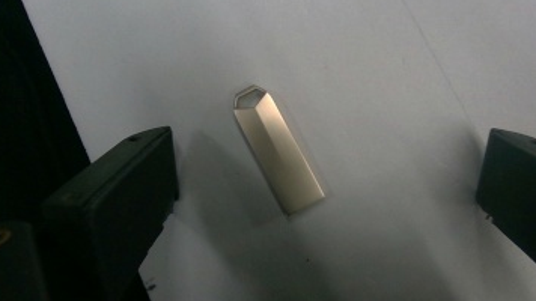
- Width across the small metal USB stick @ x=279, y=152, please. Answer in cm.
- 1.3 cm
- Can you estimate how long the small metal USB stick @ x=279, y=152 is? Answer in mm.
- 39 mm
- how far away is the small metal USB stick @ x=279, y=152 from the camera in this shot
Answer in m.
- 0.098 m
